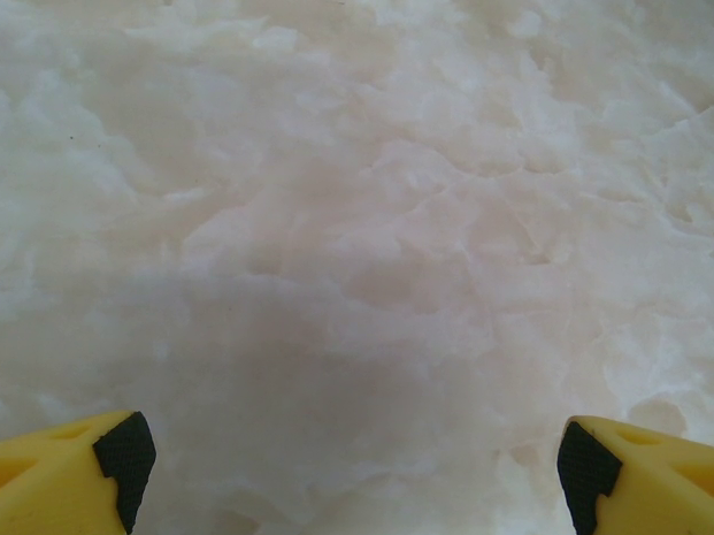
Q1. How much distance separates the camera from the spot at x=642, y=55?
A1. Around 25.2 cm.

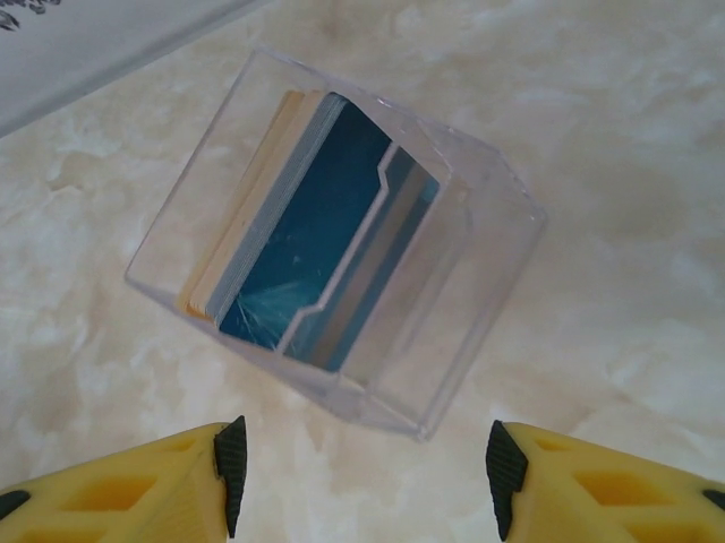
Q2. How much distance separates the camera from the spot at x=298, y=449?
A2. Around 19.5 cm.

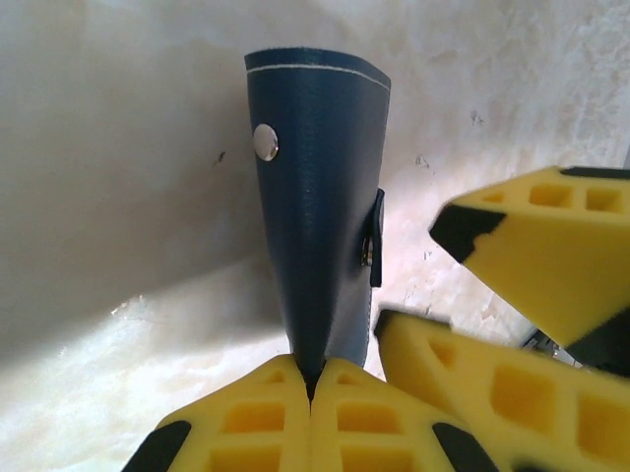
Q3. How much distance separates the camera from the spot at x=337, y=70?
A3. Around 7.1 cm.

